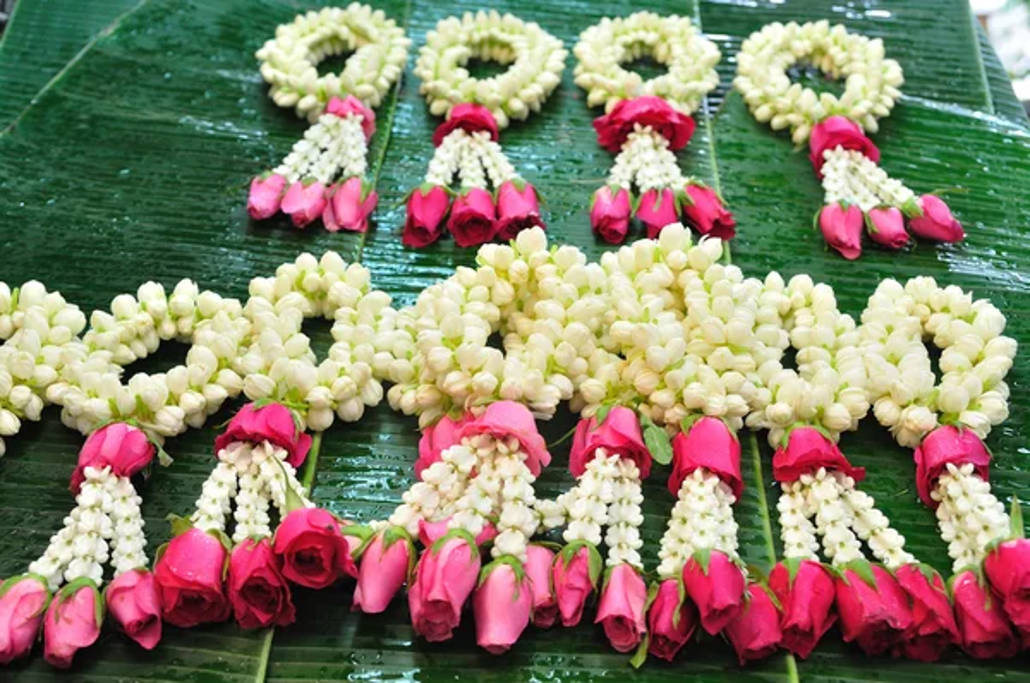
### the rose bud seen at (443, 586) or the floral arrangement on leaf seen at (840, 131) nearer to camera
The rose bud.

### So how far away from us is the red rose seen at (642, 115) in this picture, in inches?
34.6 inches.

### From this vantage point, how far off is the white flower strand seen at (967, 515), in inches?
27.3 inches.

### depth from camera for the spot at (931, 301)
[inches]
31.0 inches.

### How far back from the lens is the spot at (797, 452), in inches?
28.0 inches.

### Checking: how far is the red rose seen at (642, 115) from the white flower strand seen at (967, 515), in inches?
11.6 inches.

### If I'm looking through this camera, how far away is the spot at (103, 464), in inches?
27.4 inches.

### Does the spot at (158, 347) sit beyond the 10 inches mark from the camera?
Yes.

